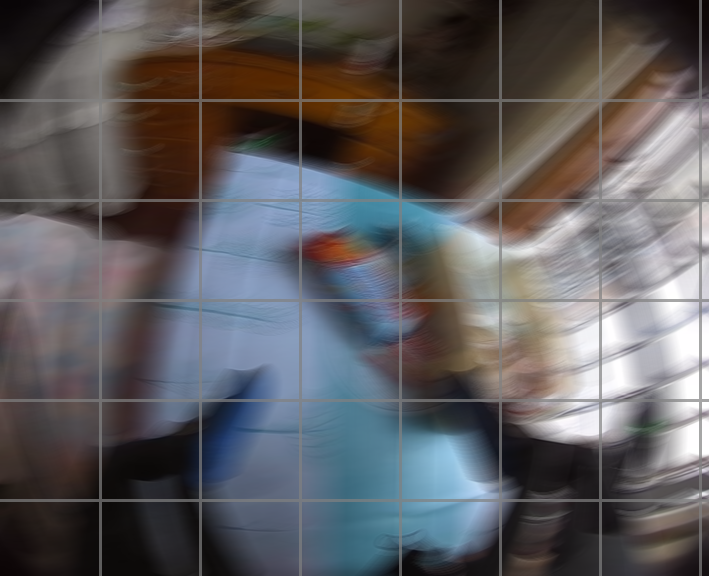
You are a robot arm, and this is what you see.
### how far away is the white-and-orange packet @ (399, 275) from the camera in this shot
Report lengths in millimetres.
402

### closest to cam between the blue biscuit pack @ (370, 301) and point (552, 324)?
blue biscuit pack @ (370, 301)

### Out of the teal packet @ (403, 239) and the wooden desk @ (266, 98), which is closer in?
teal packet

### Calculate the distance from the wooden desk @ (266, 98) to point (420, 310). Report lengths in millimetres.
778

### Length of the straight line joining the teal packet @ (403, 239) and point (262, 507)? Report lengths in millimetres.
429

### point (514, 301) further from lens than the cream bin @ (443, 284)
Yes.

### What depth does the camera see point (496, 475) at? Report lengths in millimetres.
67

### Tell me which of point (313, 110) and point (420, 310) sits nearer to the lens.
point (420, 310)

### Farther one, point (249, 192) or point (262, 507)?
point (249, 192)

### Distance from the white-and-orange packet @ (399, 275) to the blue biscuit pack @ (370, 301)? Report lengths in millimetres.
90

